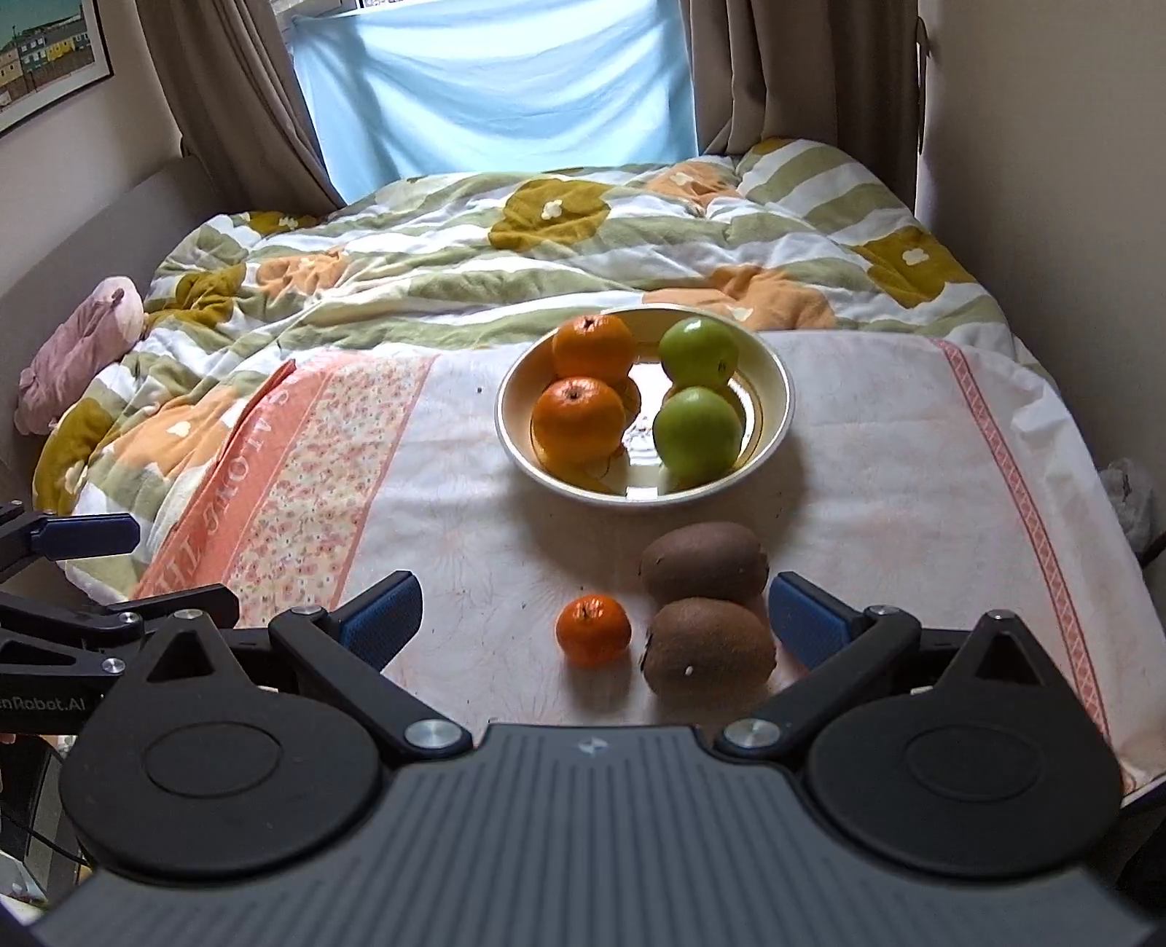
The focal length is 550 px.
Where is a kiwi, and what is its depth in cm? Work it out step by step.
Position in the image: (702, 560)
Endpoints: (640, 561), (767, 563)
Apparent span = sqrt((767 - 640)^2 + (563 - 561)^2) = 127 px
True span: about 6.6 cm
Depth = focal length * true span / apparent span = 550 * 6.6 / 127 = 28.6 cm
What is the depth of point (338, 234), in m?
1.238
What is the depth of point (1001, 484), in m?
0.297
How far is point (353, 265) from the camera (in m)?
1.040
